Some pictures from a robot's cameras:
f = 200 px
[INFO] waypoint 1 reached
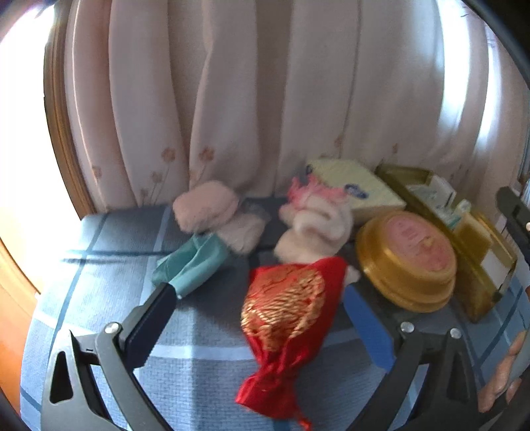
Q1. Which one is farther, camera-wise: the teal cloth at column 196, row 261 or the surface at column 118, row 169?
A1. surface at column 118, row 169

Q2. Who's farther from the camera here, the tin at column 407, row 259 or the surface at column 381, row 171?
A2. surface at column 381, row 171

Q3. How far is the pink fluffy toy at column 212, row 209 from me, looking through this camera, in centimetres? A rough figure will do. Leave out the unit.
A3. 20

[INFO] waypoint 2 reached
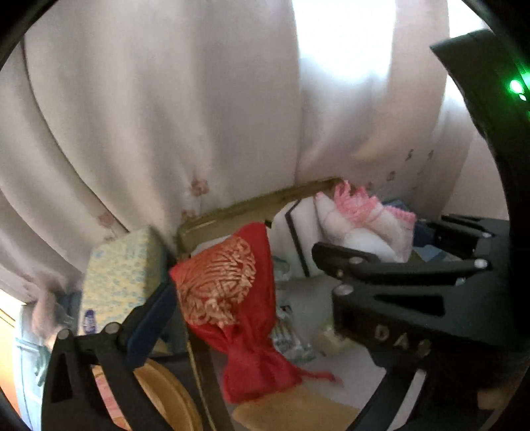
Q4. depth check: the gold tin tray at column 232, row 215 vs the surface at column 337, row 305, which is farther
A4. gold tin tray at column 232, row 215

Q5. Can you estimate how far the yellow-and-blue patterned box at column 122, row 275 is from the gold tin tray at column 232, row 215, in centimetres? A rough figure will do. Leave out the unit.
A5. 13

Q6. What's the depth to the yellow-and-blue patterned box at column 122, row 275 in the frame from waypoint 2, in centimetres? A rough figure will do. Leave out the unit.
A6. 16

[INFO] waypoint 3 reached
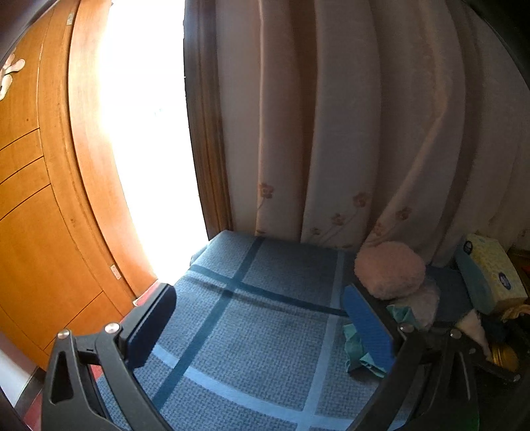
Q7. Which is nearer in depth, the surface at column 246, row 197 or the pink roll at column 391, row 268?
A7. pink roll at column 391, row 268

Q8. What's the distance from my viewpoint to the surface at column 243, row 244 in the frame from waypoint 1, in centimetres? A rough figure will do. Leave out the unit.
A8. 19

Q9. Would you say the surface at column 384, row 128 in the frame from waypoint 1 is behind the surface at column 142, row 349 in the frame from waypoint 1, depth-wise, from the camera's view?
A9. yes

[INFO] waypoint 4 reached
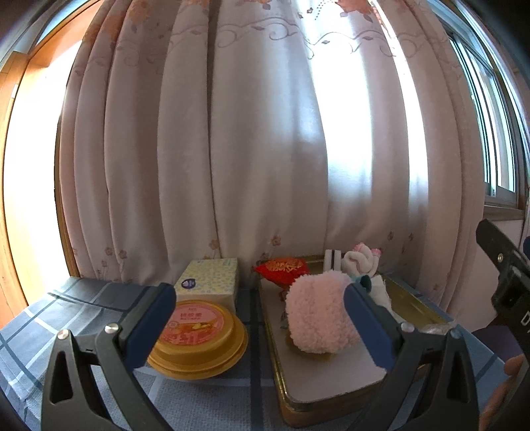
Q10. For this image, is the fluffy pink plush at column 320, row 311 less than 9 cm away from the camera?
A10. no

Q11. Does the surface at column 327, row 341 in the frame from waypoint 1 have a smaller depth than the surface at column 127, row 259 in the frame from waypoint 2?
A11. yes

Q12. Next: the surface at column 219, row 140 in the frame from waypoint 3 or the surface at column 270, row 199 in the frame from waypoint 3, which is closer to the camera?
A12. surface at column 270, row 199 in the frame from waypoint 3

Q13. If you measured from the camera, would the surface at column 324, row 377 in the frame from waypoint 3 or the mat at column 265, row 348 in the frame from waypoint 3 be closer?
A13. surface at column 324, row 377 in the frame from waypoint 3

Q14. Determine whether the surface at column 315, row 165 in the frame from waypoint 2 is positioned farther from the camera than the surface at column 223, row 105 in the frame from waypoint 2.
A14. yes

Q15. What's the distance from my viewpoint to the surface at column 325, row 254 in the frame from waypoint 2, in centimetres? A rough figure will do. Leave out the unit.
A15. 11

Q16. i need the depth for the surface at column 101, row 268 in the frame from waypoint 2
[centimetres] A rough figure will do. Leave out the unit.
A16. 17

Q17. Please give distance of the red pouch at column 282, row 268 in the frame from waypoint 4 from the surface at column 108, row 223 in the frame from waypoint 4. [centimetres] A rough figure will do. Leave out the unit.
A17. 35

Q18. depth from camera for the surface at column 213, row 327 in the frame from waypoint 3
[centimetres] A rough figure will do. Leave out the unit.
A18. 16

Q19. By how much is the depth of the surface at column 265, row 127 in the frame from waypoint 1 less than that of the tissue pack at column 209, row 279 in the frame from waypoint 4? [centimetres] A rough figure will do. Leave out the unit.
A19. 6

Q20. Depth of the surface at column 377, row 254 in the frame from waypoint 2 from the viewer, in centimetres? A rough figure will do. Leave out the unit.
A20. 11

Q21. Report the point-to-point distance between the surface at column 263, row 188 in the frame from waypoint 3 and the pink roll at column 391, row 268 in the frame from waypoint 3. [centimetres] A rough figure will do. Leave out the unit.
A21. 16

